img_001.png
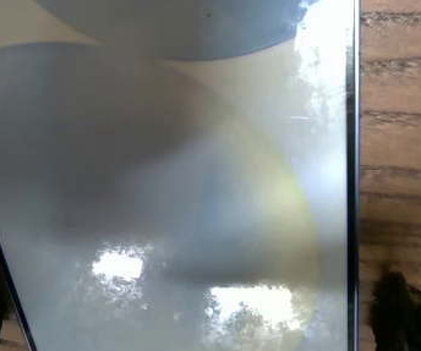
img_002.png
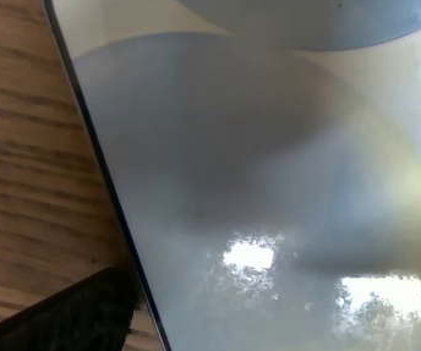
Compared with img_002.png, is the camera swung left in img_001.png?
No.
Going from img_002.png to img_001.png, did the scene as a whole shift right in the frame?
No.
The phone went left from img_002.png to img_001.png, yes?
Yes.
